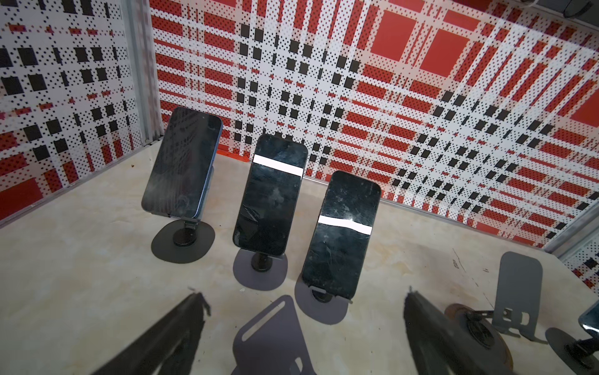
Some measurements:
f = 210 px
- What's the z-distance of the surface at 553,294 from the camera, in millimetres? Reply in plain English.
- From the lens, the surface at 553,294 is about 455 millimetres away.
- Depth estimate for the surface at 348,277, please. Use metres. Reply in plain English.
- The surface at 348,277 is at a depth of 0.266 metres.
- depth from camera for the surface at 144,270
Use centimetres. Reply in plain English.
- The camera sees the surface at 144,270 at a depth of 28.1 centimetres.
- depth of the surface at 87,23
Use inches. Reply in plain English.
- Seen from the camera, the surface at 87,23 lies at a depth of 14.7 inches.
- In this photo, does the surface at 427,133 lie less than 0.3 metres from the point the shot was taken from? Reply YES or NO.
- NO
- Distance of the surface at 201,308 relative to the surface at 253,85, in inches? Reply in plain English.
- The surface at 201,308 lies at a distance from the surface at 253,85 of about 20.3 inches.
